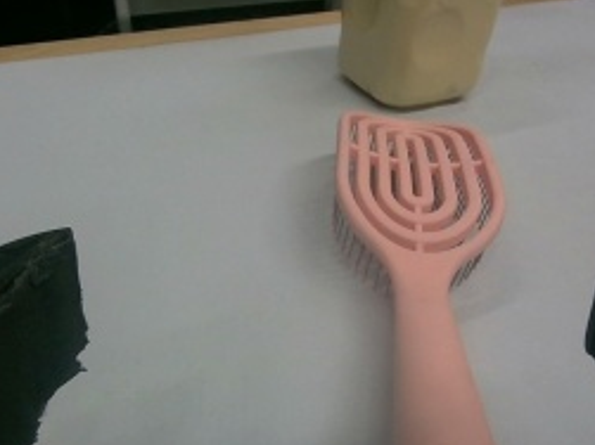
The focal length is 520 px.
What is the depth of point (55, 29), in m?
1.57
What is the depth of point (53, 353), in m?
0.08
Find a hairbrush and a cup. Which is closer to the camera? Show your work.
Hairbrush: at (425, 221), depth ≈ 21.1 cm
Cup: at (420, 20), depth ≈ 30.8 cm
Compare the depths: 21.1 < 30.8
Closer to the camera: hairbrush
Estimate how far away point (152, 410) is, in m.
0.17
